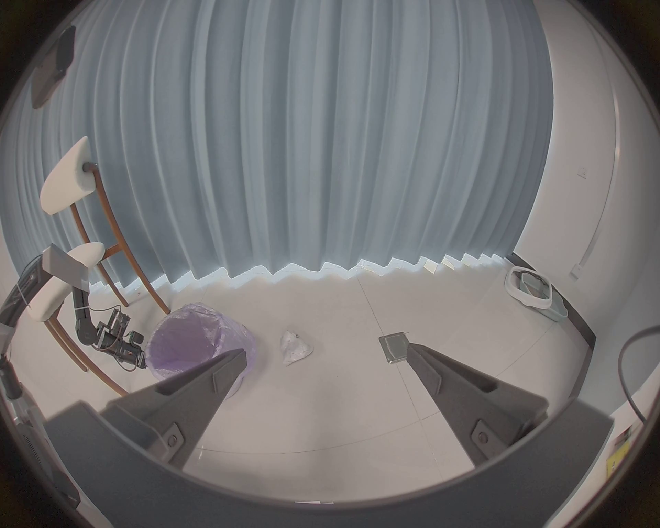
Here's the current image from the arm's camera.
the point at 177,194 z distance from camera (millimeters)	572
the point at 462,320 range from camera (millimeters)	713
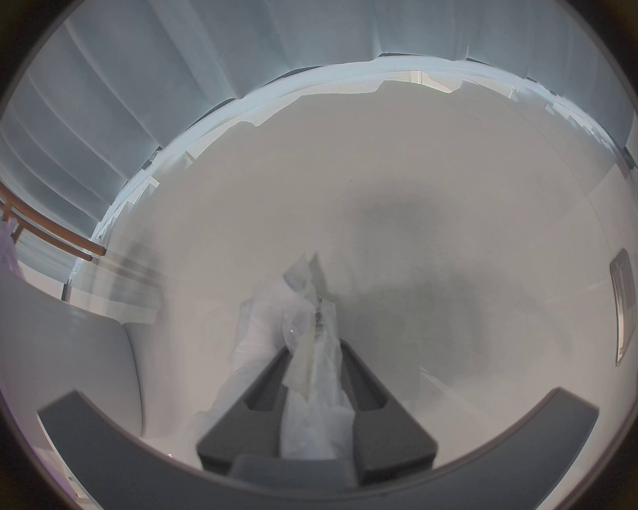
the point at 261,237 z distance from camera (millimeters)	147
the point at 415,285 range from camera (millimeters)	104
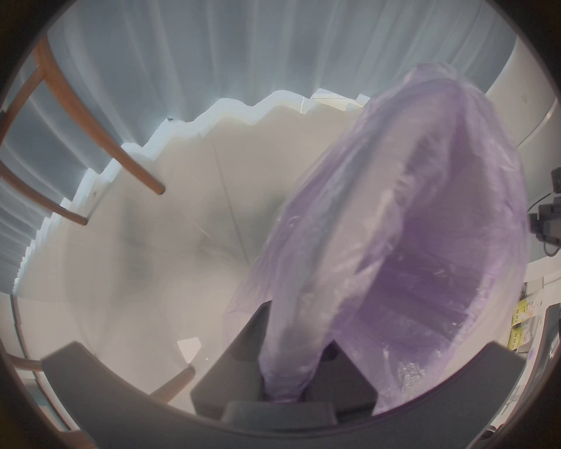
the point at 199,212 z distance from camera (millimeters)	318
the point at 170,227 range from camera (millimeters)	301
